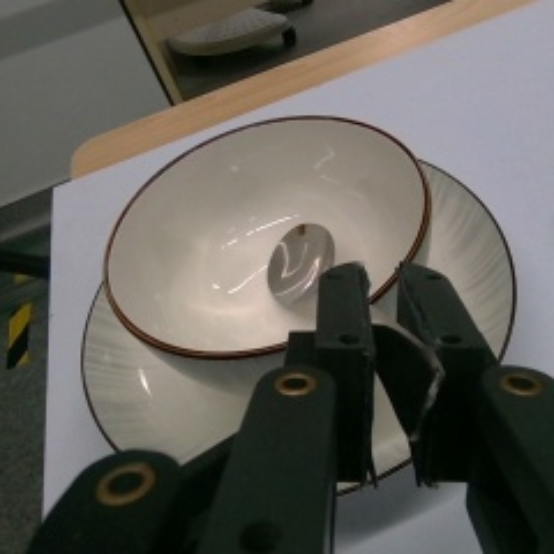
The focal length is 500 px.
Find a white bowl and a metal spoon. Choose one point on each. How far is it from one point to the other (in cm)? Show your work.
White bowl: pixel (292, 171), depth: about 21.0 cm
Metal spoon: pixel (301, 259), depth: about 20.5 cm
Gap in the image plane: about 3.7 cm
Depth gap = 21.0 - 20.5 = 0.5 cm
Distance = sqrt(gap in the image plane^2 + depth gap^2) = sqrt(3.7^2 + 0.5^2) = 3.7 cm
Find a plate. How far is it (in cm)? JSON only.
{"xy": [167, 398], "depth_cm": 20.2}
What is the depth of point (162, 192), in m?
0.197
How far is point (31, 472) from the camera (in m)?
0.881
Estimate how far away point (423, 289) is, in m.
0.099
